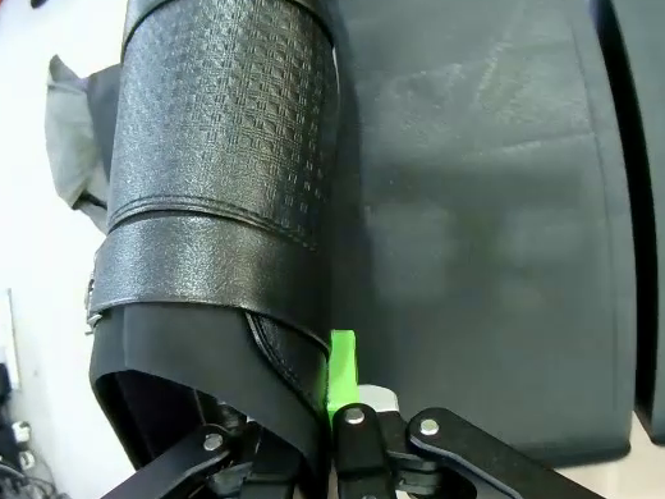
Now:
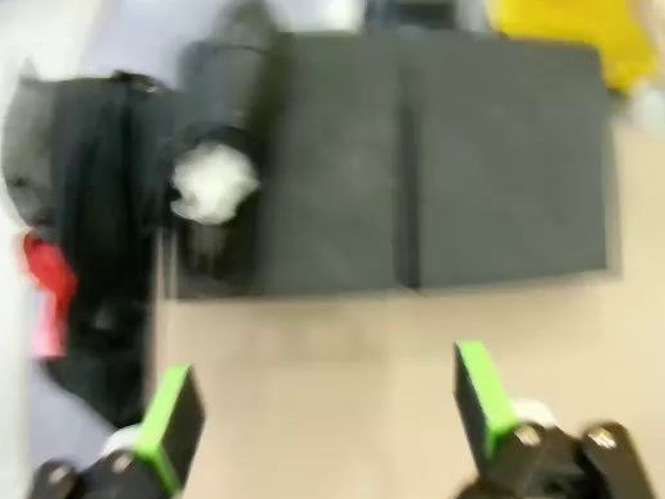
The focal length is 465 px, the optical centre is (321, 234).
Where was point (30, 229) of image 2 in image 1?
hidden
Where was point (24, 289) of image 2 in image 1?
hidden
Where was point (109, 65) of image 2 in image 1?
hidden
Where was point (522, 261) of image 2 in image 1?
out of view
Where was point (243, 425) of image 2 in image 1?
out of view
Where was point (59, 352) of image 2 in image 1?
hidden
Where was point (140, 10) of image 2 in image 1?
out of view
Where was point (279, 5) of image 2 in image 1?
out of view
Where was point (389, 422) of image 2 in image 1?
out of view
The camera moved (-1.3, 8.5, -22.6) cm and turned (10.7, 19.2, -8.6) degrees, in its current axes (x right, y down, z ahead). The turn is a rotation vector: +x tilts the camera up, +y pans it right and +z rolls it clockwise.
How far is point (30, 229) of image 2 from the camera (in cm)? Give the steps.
Same point in image 1: hidden, so can't triangulate
Depth by eye ≈ 85.7 cm
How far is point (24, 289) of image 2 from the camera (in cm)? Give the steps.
Same point in image 1: hidden, so can't triangulate
Depth by eye ≈ 142.5 cm
